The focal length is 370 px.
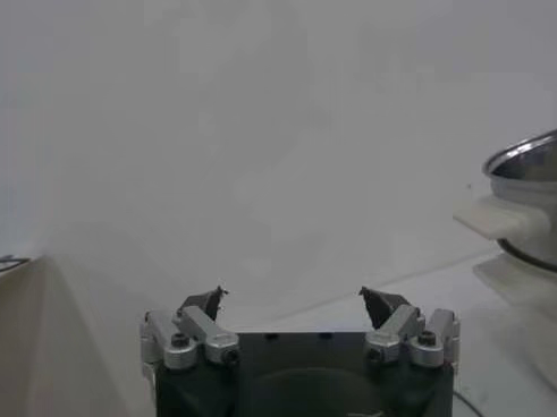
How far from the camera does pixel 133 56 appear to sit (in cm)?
58.3

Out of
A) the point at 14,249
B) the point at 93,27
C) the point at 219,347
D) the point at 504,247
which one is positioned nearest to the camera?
the point at 219,347

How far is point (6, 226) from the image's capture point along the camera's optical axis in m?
0.628

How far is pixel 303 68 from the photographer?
23.81 inches

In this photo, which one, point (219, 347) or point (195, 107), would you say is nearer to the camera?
point (219, 347)

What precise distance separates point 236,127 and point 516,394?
1.662 feet

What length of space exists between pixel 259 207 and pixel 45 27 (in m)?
0.435

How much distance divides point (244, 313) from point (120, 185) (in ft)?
1.039

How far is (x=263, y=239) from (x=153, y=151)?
0.785 feet

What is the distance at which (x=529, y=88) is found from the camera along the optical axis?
0.637 meters

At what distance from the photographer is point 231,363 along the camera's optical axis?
0.150 metres

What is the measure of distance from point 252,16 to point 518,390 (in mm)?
598

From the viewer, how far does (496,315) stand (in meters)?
0.504

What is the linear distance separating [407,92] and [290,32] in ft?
0.709

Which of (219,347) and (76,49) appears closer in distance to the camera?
(219,347)

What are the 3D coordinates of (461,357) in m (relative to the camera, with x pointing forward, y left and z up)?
(0.445, -0.218, -0.178)

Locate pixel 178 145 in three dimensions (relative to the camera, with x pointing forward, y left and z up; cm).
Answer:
(61.7, 16.6, 10.4)

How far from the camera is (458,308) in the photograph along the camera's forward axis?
54.7 cm

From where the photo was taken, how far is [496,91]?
633 millimetres

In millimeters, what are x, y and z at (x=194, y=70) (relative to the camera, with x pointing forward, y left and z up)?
(594, 134, 220)

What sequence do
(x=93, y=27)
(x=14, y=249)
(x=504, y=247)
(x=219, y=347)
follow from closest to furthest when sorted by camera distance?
1. (x=219, y=347)
2. (x=504, y=247)
3. (x=93, y=27)
4. (x=14, y=249)

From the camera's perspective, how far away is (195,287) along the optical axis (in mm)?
673

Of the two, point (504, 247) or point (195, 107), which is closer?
point (504, 247)
